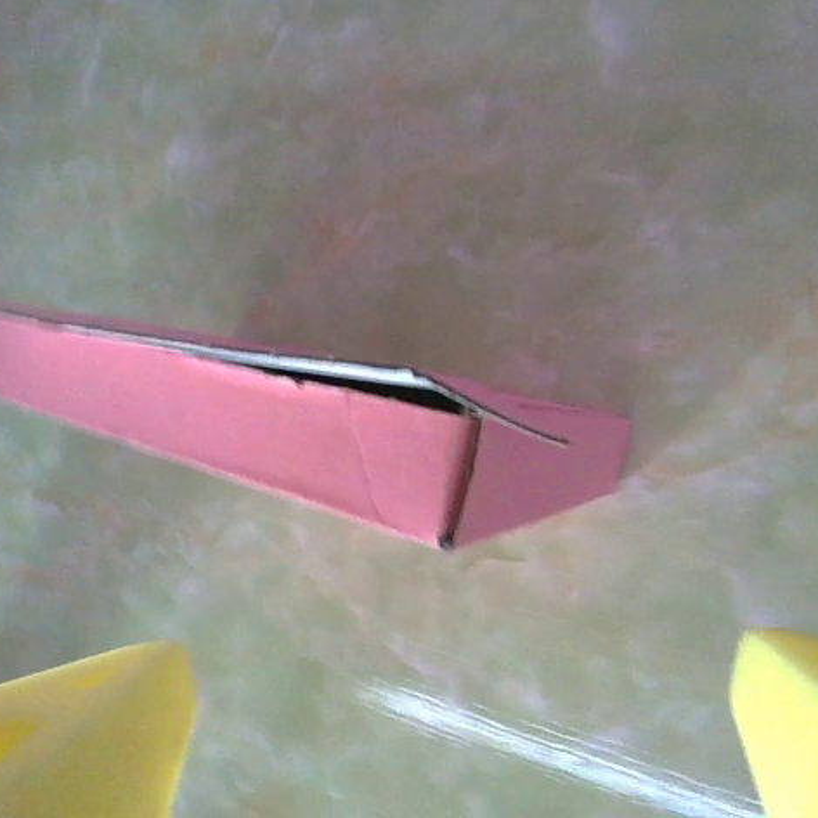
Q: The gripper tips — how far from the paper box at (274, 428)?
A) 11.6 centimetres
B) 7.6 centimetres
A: B
